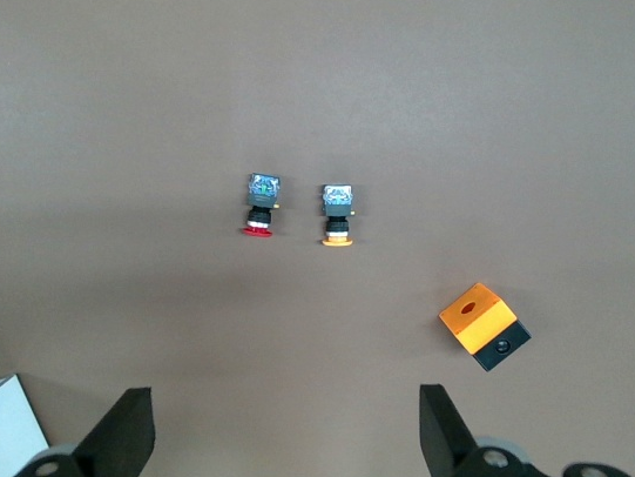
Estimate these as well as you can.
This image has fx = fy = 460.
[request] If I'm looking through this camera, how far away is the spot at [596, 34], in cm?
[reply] 56.0 cm
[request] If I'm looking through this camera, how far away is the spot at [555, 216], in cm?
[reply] 60.5 cm
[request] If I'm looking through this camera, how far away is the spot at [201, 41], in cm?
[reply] 55.0 cm
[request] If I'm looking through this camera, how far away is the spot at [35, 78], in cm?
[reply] 55.3 cm
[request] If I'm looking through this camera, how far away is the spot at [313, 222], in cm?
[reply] 59.8 cm
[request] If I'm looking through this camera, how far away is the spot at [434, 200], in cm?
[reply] 59.7 cm
